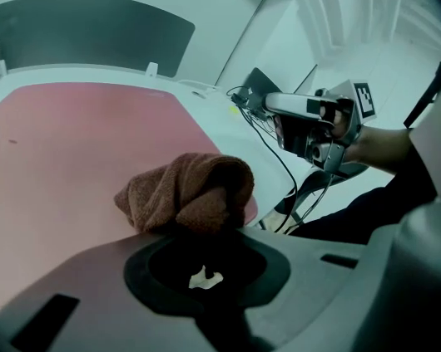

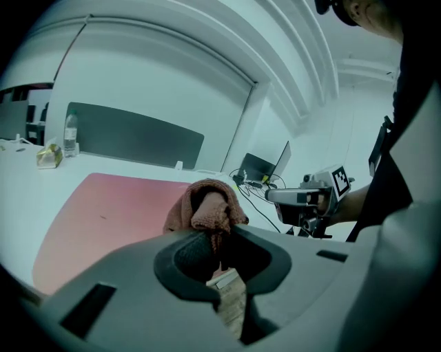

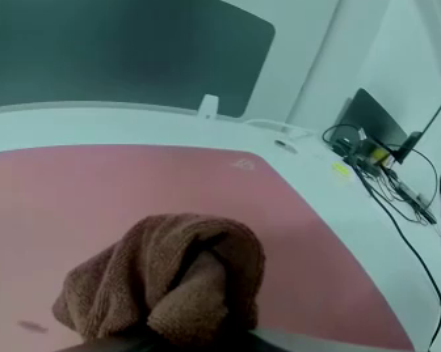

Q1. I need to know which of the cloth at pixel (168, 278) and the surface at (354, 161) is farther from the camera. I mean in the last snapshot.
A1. surface at (354, 161)

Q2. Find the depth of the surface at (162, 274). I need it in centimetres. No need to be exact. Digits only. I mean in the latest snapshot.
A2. 7

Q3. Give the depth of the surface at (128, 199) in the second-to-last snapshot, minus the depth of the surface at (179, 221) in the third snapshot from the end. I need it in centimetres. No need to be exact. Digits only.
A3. 16

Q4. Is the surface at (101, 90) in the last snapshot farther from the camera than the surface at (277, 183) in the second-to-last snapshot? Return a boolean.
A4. false

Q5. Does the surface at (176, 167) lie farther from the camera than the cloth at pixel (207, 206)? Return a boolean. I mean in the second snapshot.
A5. true

